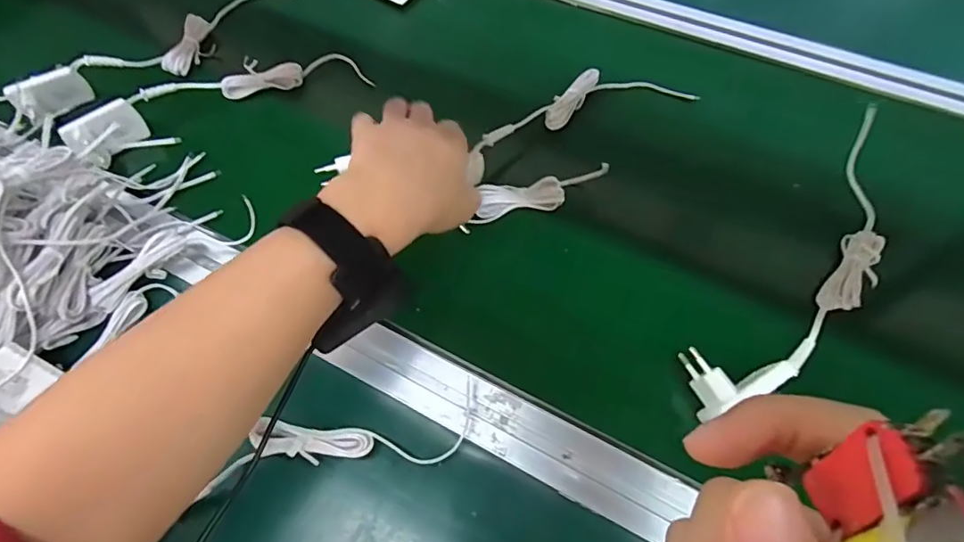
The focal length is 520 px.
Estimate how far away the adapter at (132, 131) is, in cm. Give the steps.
Edge pixels: (66, 146), (351, 59)
Physical size ≈ 27.4 cm
Size in pixels = √((351 − 66)² + (146 − 59)²) = 298 px
Distance from the camera = focal length × physical size / size in pixels = 520 × 27.4 / 298 = 47.8 cm
